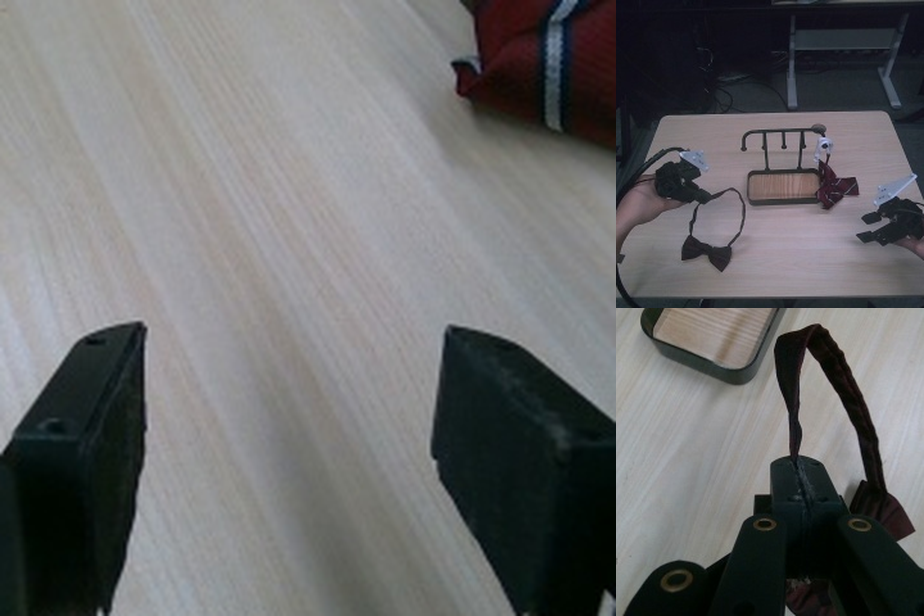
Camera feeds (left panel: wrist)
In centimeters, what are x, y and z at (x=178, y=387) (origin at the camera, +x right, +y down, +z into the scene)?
(-3.5, 2.2, 17.0)

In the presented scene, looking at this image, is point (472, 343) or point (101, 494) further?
point (472, 343)

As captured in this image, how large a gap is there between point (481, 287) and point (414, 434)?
0.144ft

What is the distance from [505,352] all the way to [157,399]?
103mm

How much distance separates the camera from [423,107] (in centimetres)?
19.5

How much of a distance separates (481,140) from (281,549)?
0.414 ft

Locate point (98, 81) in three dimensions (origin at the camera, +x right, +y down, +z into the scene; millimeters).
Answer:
(-67, -73, 201)

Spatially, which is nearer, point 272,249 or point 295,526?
point 295,526

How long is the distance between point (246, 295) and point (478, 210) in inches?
2.70

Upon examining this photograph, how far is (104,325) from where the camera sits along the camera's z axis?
0.577ft

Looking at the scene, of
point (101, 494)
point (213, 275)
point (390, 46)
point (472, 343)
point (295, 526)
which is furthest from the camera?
point (390, 46)

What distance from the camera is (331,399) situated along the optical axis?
0.555 feet

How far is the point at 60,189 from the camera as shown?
0.19 m

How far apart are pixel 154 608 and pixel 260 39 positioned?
0.17 meters

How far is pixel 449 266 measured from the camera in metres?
0.18

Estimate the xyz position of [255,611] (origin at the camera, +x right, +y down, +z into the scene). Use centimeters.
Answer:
(-1.3, 7.4, 15.3)

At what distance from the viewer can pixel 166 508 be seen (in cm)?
16.1

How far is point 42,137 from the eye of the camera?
19.5 cm

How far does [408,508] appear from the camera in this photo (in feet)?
0.53

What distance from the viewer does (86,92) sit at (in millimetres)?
200

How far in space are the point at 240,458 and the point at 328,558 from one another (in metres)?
0.03

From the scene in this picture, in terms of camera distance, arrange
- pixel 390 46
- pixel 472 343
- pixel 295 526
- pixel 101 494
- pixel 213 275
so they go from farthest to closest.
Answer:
pixel 390 46 > pixel 213 275 > pixel 295 526 > pixel 472 343 > pixel 101 494

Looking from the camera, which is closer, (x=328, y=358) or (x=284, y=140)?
(x=328, y=358)
